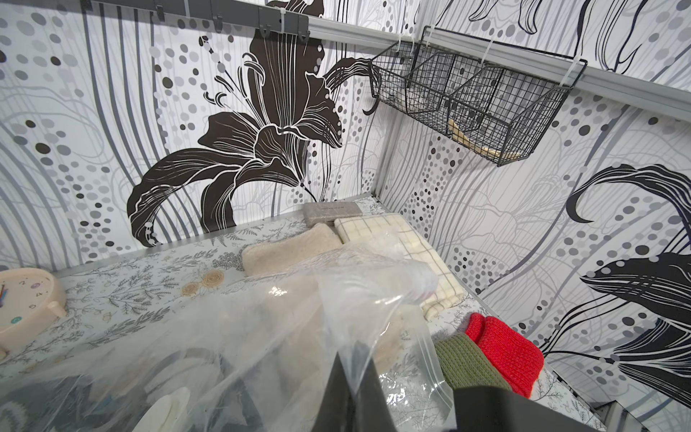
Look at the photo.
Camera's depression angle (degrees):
36 degrees
